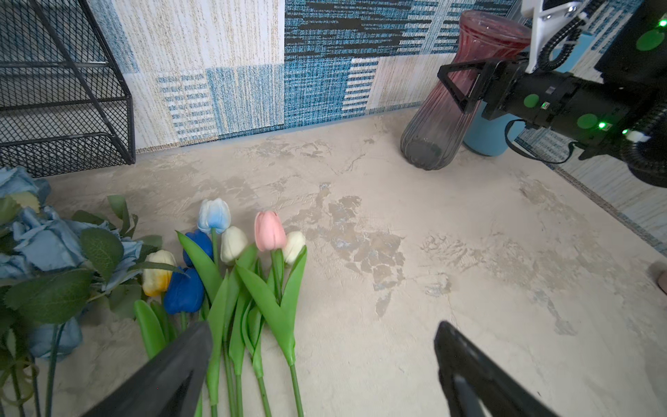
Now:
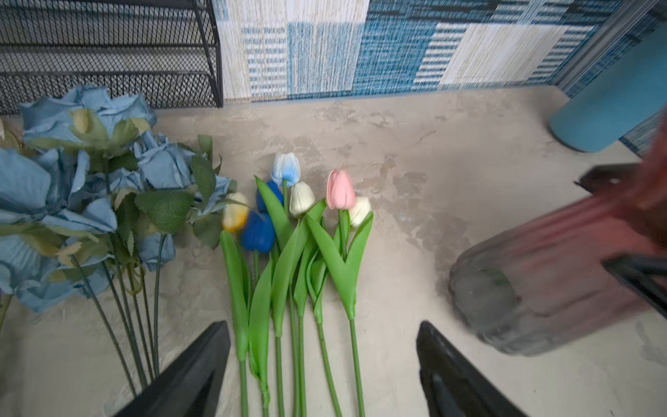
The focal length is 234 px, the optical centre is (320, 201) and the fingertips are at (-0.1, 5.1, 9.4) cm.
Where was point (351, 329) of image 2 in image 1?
[292, 377]
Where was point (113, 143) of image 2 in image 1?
out of view
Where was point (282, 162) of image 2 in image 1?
[208, 210]
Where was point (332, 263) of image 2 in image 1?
[267, 309]
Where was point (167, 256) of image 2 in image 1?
[71, 343]
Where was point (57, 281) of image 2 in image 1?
out of view
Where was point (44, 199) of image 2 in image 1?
out of view
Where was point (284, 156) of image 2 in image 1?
[210, 204]
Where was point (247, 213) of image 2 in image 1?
[170, 273]
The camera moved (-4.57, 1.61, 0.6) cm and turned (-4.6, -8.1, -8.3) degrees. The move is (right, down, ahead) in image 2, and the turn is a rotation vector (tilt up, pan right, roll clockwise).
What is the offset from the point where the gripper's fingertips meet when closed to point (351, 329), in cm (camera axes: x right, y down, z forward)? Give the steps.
In image 1: (292, 377)
Lens distortion: small
Without the rotation = (292, 377) rotated by (4.6, 8.1, 8.3) degrees = (304, 344)
Parallax in x = 304 - 351 = -47 px
Pixels from centre = 304 - 320 = -16 px
Depth = (focal length * move right - pixels from centre * move ahead) / parallax = (234 * (-4.57) - (-16) * 0.6) / (-47) = (-1069.38 - (-9.6)) / (-47) = -1059.78 / (-47) = 22.5 cm
Right of the camera ≈ 3.0 cm
Down from the camera ≈ 11.5 cm
From the fingertips = (right, down, depth) - fingertips = (3.0, 11.5, 22.5) - (-0.1, 5.1, 9.4) = (3.1, 6.4, 13.1) cm
Between the fingers? no
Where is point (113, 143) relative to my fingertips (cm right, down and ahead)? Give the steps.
In image 1: out of view, so can't triangulate
Estimated depth ≈ 21.6 cm
Right of the camera ≈ -19.1 cm
Down from the camera ≈ -5.0 cm
From the fingertips = (right, down, depth) - fingertips = (-19.1, -5.0, 21.6) - (-0.1, 5.1, 9.4) = (-19.0, -10.1, 12.2) cm
Between the fingers? no
